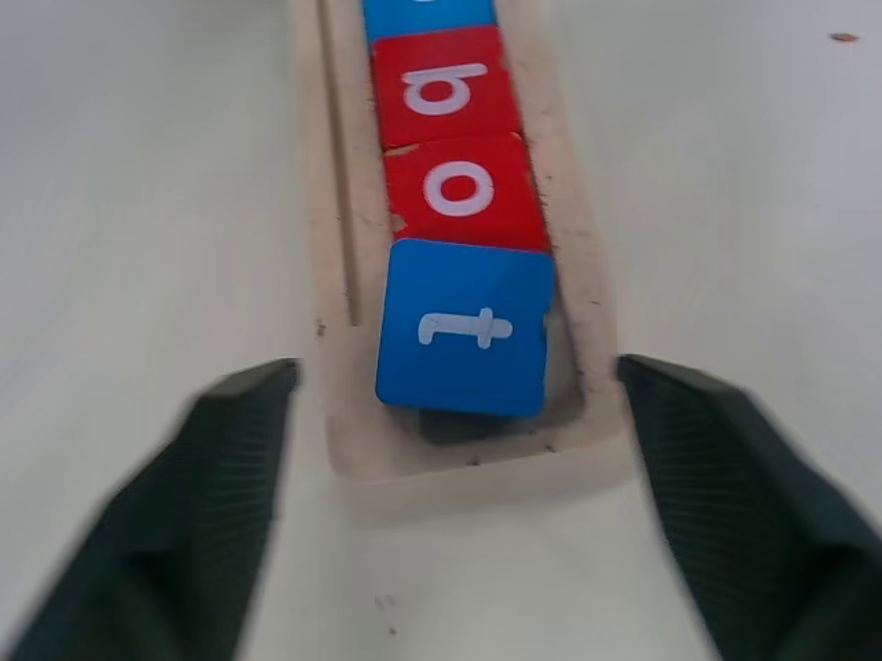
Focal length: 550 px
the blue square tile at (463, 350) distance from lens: 102 mm.
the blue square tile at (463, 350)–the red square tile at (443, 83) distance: 70 mm.
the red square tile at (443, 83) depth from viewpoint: 131 mm.
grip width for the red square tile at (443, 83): 33 mm.
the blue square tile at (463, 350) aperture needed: 31 mm.
